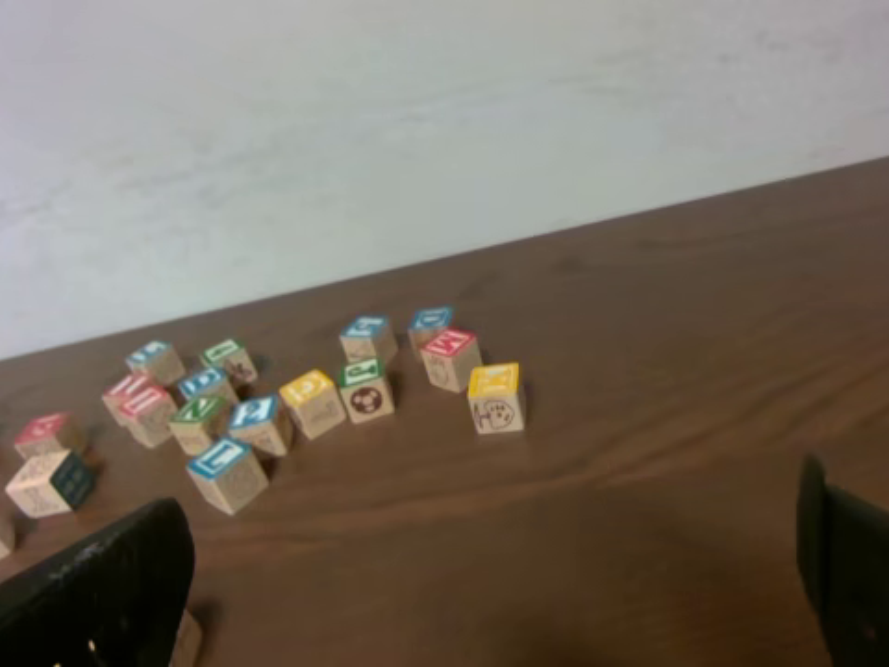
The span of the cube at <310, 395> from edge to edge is 1.3 inches.
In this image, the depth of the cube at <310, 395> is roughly 15.6 inches.
